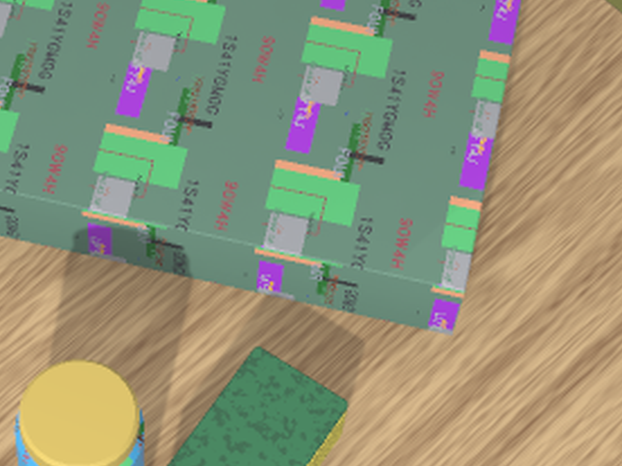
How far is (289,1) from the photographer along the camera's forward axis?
1.230 metres

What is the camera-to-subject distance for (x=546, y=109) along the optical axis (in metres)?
1.272

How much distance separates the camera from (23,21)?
3.977ft

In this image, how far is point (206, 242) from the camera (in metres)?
1.167

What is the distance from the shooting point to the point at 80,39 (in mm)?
1209

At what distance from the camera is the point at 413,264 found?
1.160 meters

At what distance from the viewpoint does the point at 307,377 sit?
1.142m
